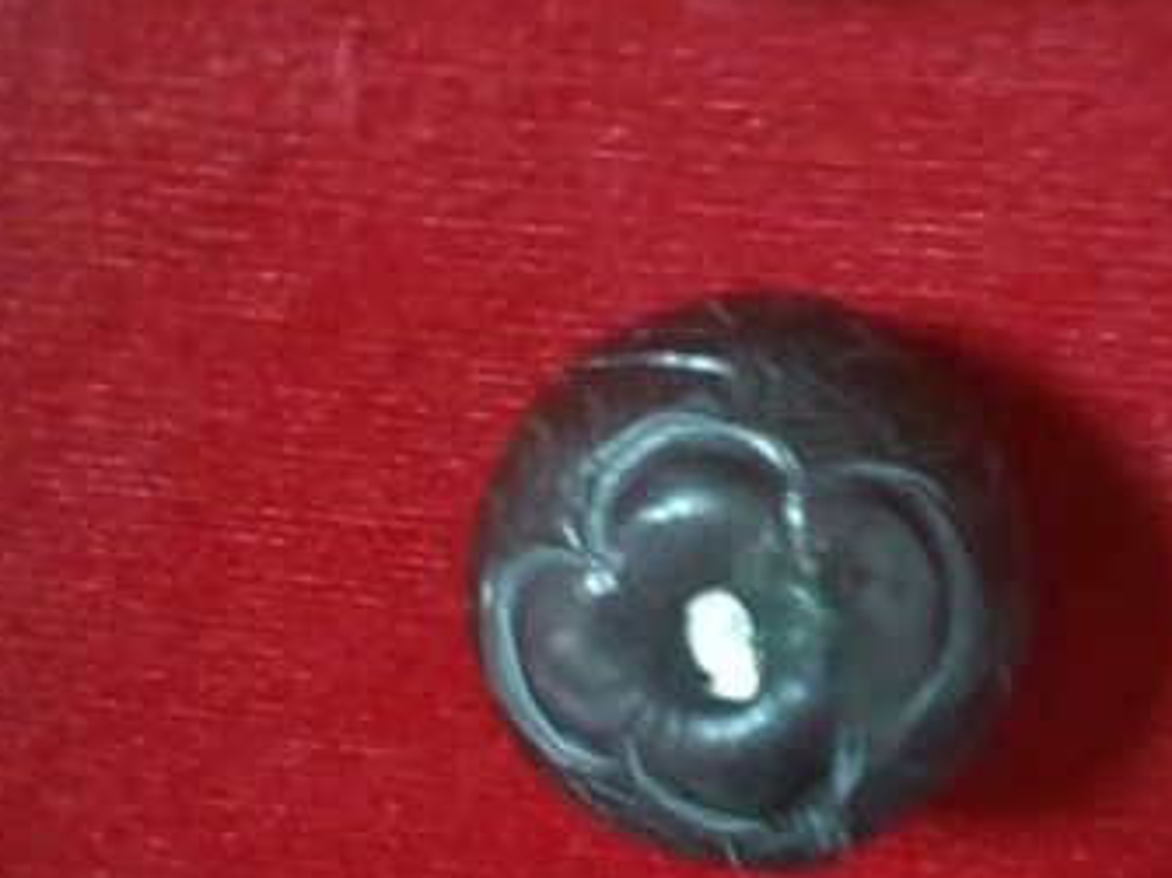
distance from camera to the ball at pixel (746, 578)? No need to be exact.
About 8 inches.
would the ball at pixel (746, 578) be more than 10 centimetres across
Nope.
